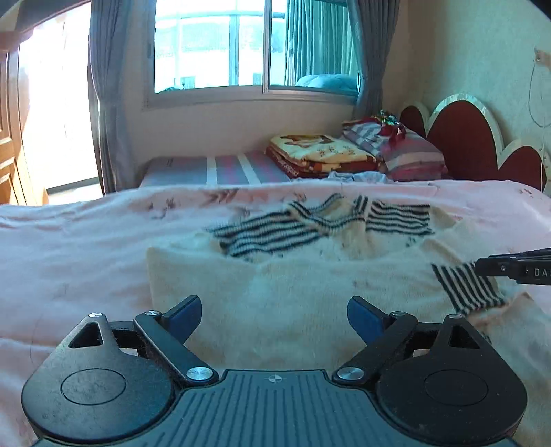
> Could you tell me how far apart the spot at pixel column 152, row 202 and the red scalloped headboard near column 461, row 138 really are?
1.77 m
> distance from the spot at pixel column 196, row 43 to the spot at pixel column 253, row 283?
1.92 m
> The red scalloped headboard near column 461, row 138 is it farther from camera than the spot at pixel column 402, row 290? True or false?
true
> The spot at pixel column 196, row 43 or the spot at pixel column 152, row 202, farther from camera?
the spot at pixel column 196, row 43
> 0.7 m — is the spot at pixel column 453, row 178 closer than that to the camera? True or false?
false
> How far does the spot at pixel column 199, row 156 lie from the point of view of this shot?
1.67 m
